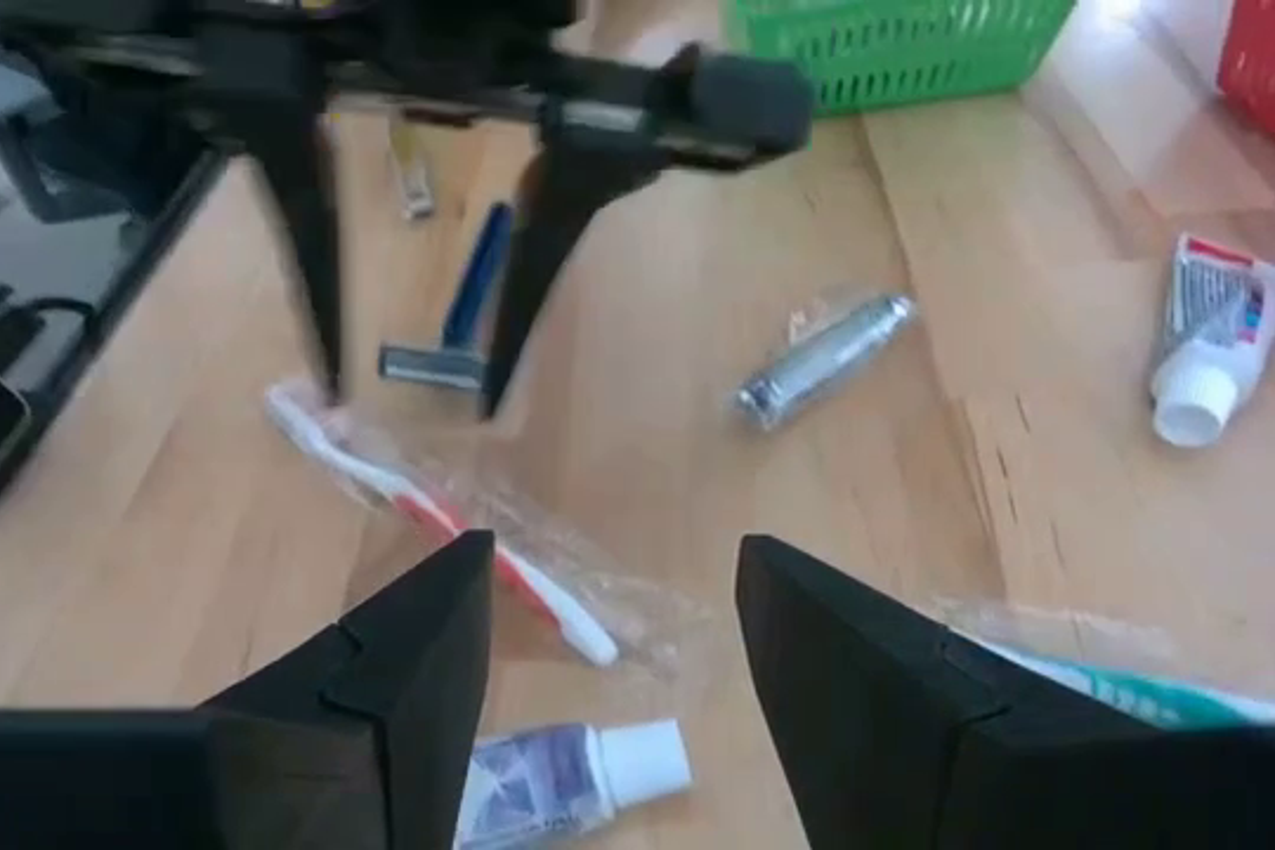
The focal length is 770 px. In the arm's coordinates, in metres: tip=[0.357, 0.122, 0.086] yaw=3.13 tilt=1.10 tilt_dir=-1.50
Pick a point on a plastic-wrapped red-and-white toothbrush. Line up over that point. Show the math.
Plastic-wrapped red-and-white toothbrush: at (440, 511)
Going straight down, the gripper lands at: (668, 764)
Gap right in the picture ~ -0.065 m
Gap up in the picture ~ 0.083 m
Picture right, in the arm's axes = (cos(yaw), sin(yaw)) = (cos(3.13), sin(3.13)) = (-1.000, 0.012)
Picture up, in the arm's axes = (-sin(yaw), cos(yaw)) = (-0.012, -1.000)
Move = gap right * picture right + gap up * picture up = -0.065 * (-1.000, 0.012) + 0.083 * (-0.012, -1.000) = (0.064, -0.084) m
Goal = tip + move = (0.357, 0.122) + (0.064, -0.084) = (0.421, 0.038) m
Length of the move = sqrt(0.064**2 + (-0.084)**2) = 0.106 m
Lined up to begin with (within 0.02 m)? 0.106 >= 0.02, so no
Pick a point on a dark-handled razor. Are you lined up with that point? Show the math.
Dark-handled razor: at (461, 308)
Going straight down, the gripper lands at: (668, 764)
Gap right in the picture ~ -0.065 m
Gap up in the picture ~ 0.176 m
Picture right, in the arm's axes = (cos(yaw), sin(yaw)) = (cos(3.13), sin(3.13)) = (-1.000, 0.012)
Picture up, in the arm's axes = (-sin(yaw), cos(yaw)) = (-0.012, -1.000)
Move = gap right * picture right + gap up * picture up = -0.065 * (-1.000, 0.012) + 0.176 * (-0.012, -1.000) = (0.063, -0.177) m
Goal = tip + move = (0.357, 0.122) + (0.063, -0.177) = (0.420, -0.055) m
Length of the move = sqrt(0.063**2 + (-0.177)**2) = 0.188 m
Lined up (within 0.02 m)? 0.188 >= 0.02, so no
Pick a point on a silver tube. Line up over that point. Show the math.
Silver tube: at (822, 357)
Going straight down, the gripper lands at: (668, 764)
Gap right in the picture ~ 0.062 m
Gap up in the picture ~ 0.127 m
Picture right, in the arm's axes = (cos(yaw), sin(yaw)) = (cos(3.13), sin(3.13)) = (-1.000, 0.012)
Picture up, in the arm's axes = (-sin(yaw), cos(yaw)) = (-0.012, -1.000)
Move = gap right * picture right + gap up * picture up = 0.062 * (-1.000, 0.012) + 0.127 * (-0.012, -1.000) = (-0.064, -0.126) m
Goal = tip + move = (0.357, 0.122) + (-0.064, -0.126) = (0.293, -0.004) m
Length of the move = sqrt((-0.064)**2 + (-0.126)**2) = 0.141 m
Lined up to begin with (within 0.02 m)? 0.141 >= 0.02, so no
